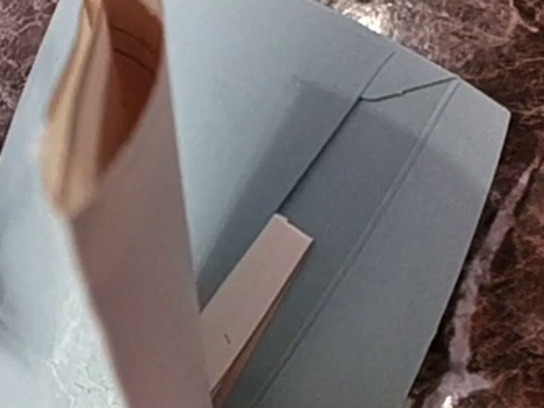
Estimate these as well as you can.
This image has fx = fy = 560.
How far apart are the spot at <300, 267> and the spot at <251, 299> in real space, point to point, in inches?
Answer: Looks like 0.6 in.
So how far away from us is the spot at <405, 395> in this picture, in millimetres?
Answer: I'd say 116 mm.
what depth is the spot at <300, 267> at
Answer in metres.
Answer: That's 0.125 m.
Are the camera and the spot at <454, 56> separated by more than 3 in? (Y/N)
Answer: Y.
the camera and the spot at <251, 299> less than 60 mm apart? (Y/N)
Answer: N.
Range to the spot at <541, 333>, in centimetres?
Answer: Estimated at 10.2 cm.
